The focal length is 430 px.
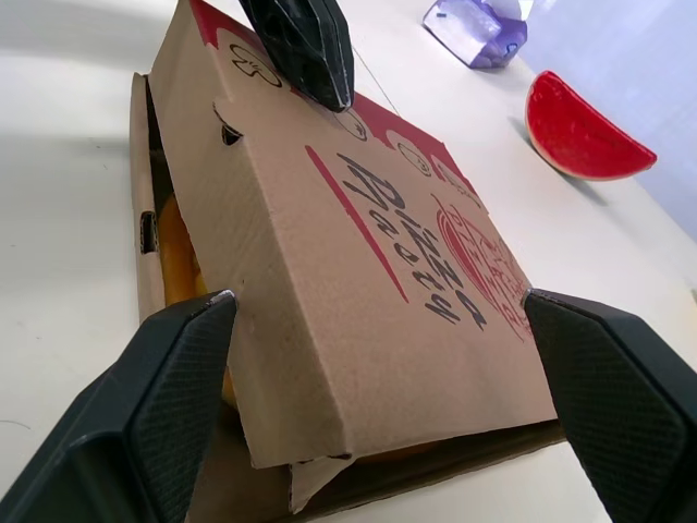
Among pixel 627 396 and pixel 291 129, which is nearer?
pixel 627 396

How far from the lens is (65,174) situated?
180 mm

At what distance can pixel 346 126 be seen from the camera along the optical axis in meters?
0.184

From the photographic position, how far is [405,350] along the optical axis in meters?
0.105

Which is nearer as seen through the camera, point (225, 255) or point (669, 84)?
point (225, 255)

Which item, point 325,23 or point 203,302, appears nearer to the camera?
point 203,302

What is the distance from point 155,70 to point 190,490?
16.0 centimetres

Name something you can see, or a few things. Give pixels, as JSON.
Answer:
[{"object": "yellow-orange pizza", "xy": [174, 244]}]

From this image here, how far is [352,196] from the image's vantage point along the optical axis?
0.485ft

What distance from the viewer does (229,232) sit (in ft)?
0.363

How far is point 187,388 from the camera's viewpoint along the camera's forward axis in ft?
0.231

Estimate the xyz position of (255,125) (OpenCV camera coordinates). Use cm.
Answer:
(-2.8, -4.0, 12.3)

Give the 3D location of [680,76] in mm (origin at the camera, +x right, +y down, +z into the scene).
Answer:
(527, -297, 673)

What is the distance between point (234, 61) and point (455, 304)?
114mm

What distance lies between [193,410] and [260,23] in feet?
0.493

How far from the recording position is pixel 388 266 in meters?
0.133

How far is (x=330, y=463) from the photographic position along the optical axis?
0.290 ft
